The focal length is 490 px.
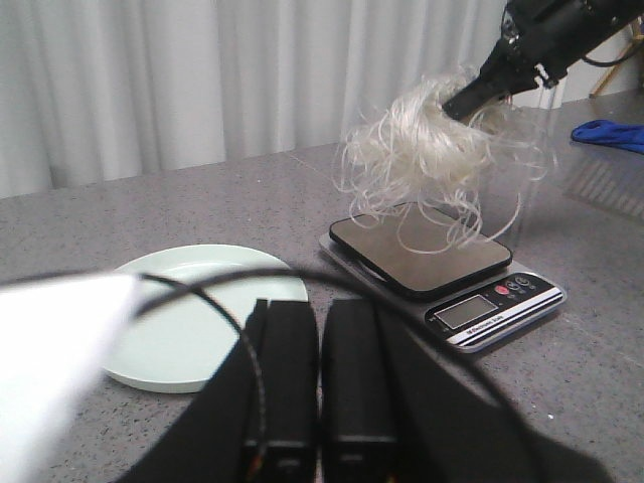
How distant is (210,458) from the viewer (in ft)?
0.206

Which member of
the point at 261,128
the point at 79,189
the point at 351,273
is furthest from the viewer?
the point at 261,128

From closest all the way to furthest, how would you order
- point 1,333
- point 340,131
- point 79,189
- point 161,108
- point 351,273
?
point 1,333, point 351,273, point 79,189, point 161,108, point 340,131

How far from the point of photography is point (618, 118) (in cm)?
106.6

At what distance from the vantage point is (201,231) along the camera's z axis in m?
0.563

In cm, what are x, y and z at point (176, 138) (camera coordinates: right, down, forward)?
(-21.4, -11.8, 72.6)

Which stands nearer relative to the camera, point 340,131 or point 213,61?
point 213,61

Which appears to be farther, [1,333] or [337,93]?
[337,93]

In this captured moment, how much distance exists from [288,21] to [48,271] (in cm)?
47.1

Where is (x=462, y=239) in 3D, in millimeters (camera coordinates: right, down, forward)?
(138, 21, 488)

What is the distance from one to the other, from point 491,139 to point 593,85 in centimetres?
97.2

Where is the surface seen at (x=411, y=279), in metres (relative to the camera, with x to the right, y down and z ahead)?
(0.076, 0.052, 0.425)

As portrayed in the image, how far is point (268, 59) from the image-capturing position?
753 mm

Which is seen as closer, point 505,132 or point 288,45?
point 505,132

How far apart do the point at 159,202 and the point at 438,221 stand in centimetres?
34.8

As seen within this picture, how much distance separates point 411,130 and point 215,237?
25.3 cm

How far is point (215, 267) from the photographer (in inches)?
18.98

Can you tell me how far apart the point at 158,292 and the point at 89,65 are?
0.362 m

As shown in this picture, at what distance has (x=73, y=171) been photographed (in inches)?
27.05

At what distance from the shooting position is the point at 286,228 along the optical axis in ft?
1.890

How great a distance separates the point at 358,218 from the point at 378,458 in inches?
17.59

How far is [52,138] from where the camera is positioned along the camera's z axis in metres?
0.664

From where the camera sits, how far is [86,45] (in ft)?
1.994
